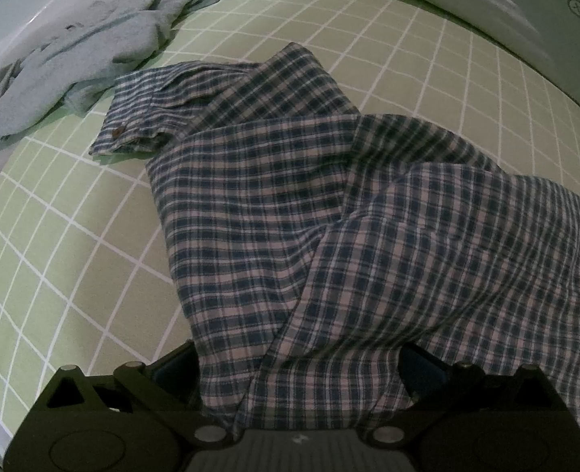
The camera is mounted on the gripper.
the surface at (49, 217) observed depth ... 18 cm.
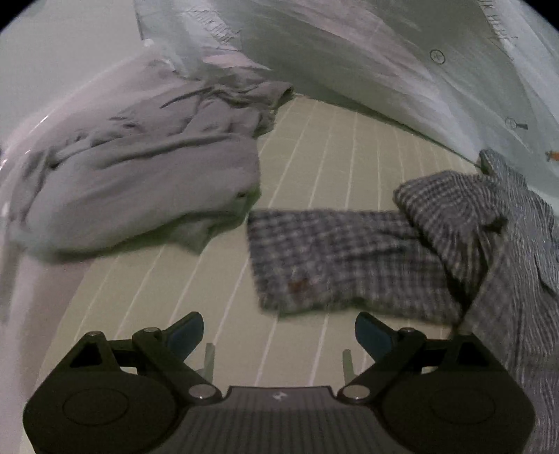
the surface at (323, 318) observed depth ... 20 cm.
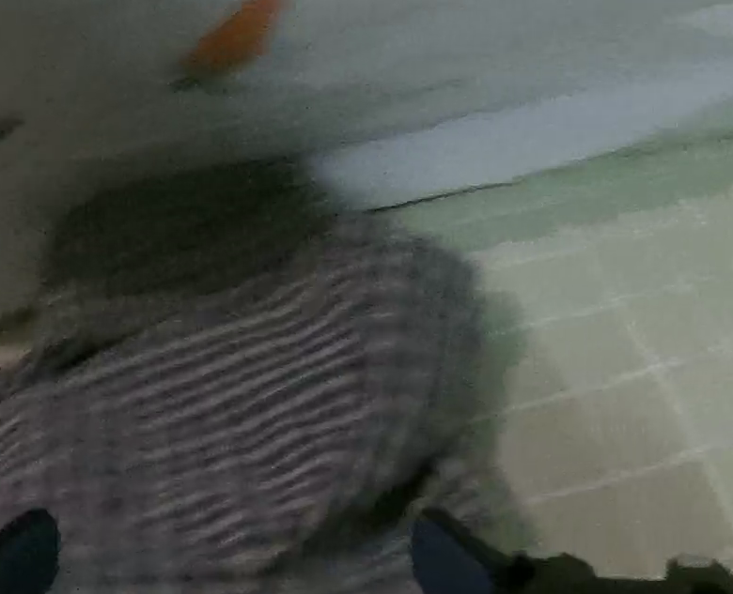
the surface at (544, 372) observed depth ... 26 cm.
